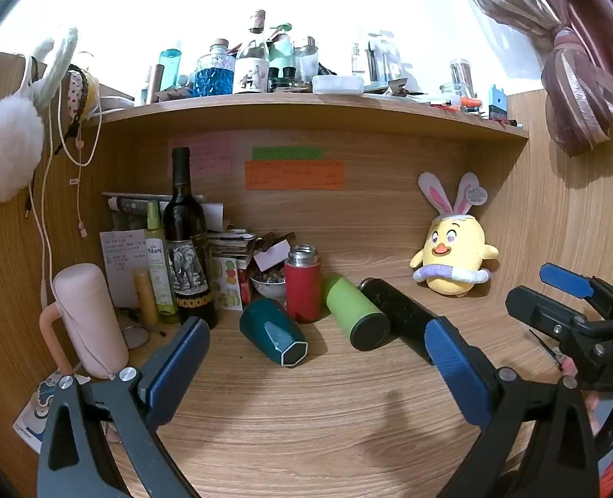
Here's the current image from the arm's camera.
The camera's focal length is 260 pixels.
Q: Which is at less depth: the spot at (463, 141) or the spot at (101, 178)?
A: the spot at (101, 178)
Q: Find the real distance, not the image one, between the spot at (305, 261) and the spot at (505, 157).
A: 459 mm
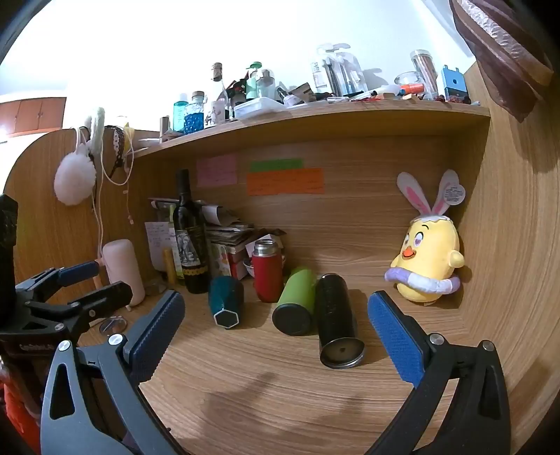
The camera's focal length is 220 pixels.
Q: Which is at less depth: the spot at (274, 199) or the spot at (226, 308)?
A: the spot at (226, 308)
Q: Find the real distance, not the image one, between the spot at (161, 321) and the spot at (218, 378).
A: 233 mm
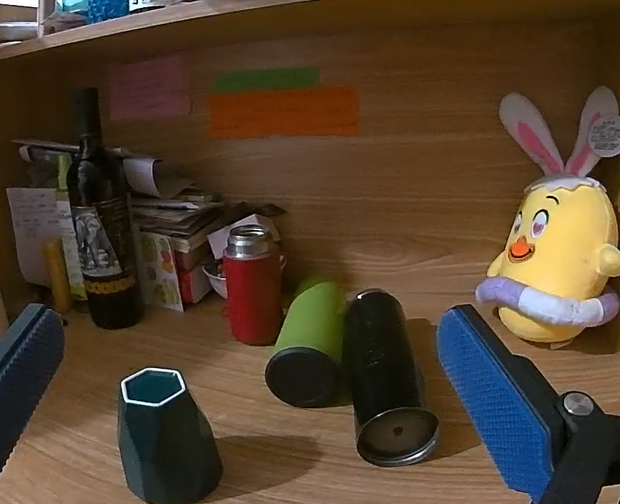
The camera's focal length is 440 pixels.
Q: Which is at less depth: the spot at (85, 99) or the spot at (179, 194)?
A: the spot at (85, 99)
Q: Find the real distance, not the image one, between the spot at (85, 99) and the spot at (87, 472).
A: 388 mm
